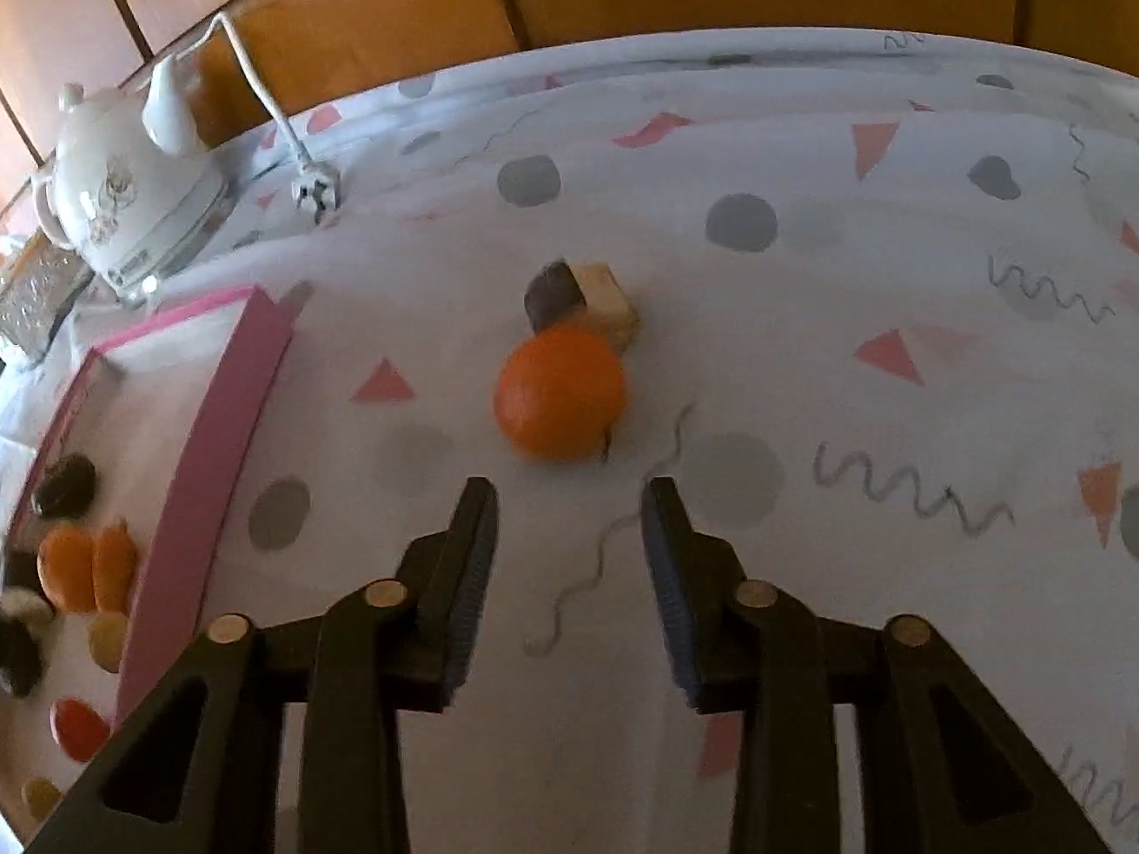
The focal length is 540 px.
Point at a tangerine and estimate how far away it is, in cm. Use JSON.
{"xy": [559, 395], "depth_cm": 14.3}
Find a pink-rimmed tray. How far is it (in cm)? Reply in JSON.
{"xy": [162, 403], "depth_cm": 22.8}
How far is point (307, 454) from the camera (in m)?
0.183
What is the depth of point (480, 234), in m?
0.239
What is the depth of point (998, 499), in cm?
11.5
